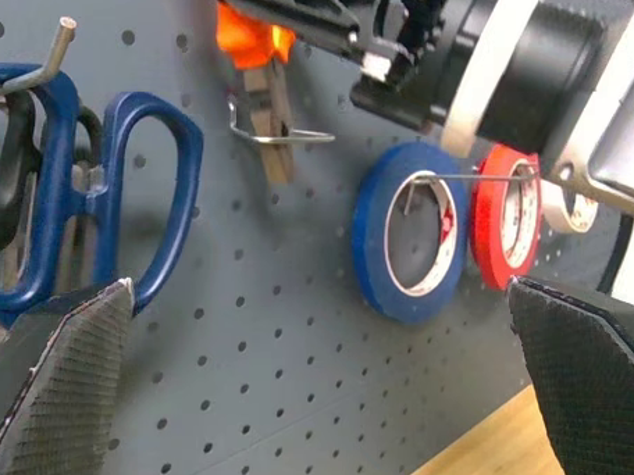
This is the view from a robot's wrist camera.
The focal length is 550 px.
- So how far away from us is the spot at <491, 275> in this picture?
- Close to 407 mm.
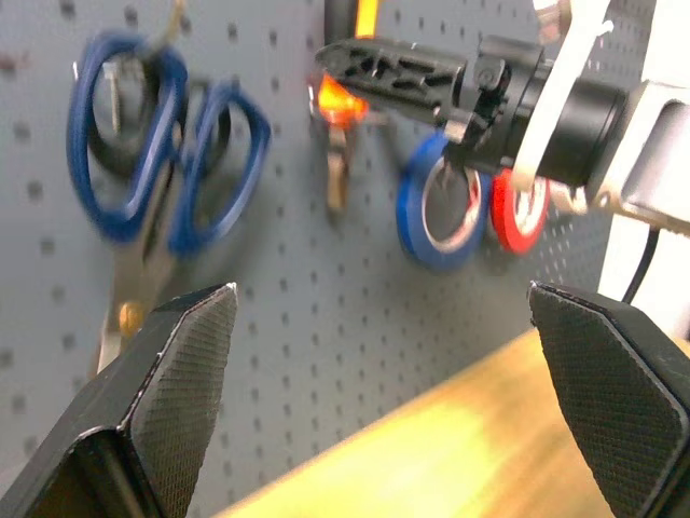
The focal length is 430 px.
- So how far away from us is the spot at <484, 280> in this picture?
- Close to 453 mm.
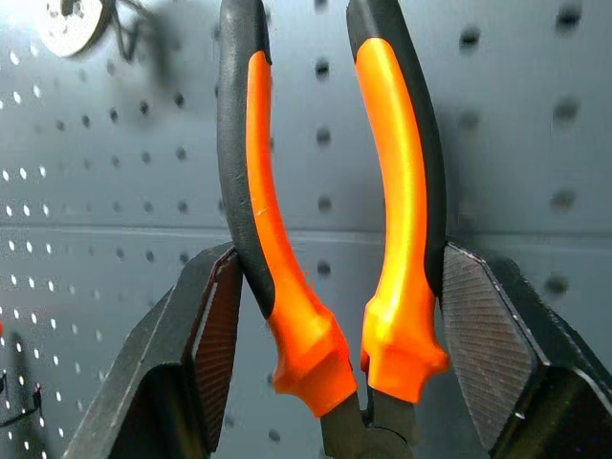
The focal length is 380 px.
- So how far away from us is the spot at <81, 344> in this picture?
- Close to 255 mm.
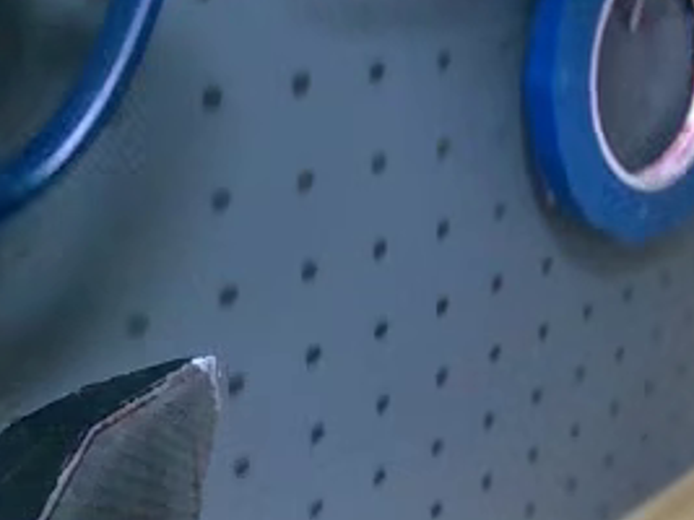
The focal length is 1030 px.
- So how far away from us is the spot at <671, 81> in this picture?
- Close to 355 mm.
